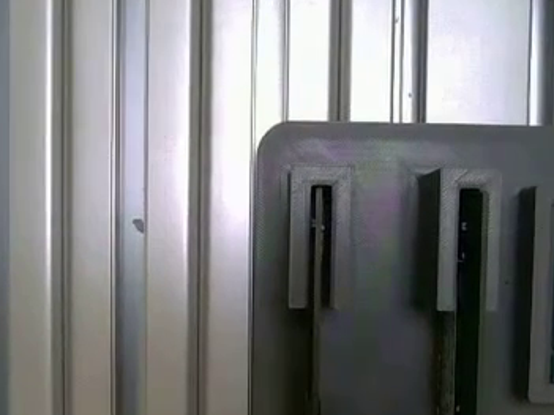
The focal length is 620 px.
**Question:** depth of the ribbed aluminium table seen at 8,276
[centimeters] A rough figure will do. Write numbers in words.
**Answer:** eighteen centimetres

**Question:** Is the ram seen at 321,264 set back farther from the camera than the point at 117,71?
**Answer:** no

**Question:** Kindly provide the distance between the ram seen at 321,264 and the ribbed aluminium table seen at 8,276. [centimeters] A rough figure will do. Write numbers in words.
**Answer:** ten centimetres

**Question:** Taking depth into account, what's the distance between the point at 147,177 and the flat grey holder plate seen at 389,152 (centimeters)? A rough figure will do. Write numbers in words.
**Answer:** seven centimetres

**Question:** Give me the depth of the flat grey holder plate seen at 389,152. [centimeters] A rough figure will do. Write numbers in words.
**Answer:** eighteen centimetres

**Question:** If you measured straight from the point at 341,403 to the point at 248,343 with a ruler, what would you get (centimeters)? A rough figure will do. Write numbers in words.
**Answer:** three centimetres

